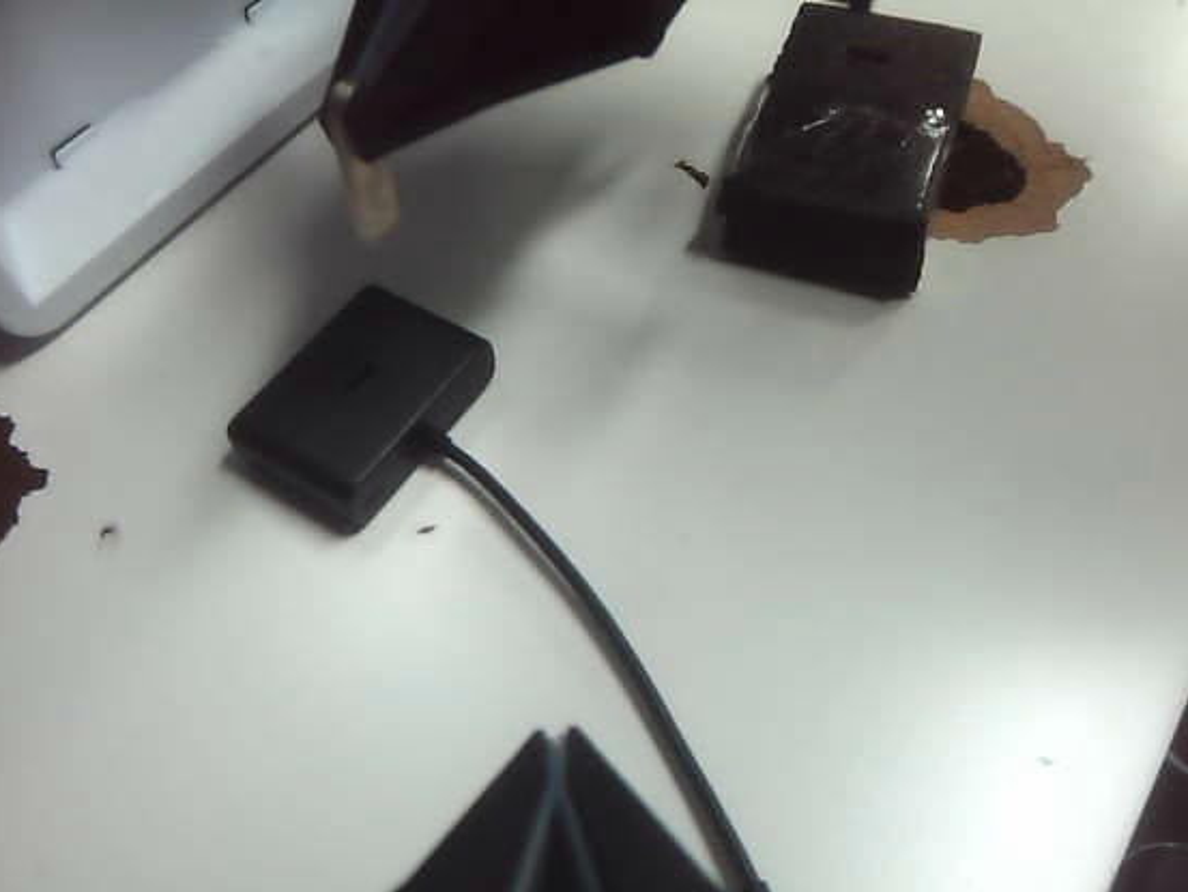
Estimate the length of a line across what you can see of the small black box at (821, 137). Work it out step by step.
Actual size ≈ 6.4 cm
Edge pixels: (753, 119), (942, 170)
Size in pixels = √((942 − 753)² + (170 − 119)²) = 196 px
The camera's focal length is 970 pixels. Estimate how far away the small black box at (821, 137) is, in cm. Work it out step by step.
Depth = focal length × actual size / size in pixels = 970 × 6.4 / 196 = 31.7 cm
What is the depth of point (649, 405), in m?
0.32
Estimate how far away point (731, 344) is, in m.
0.33
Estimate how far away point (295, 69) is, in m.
0.39
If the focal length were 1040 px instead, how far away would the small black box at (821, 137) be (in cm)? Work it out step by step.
Depth = focal length × actual size / size in pixels = 1040 × 6.4 / 196 = 34.0 cm
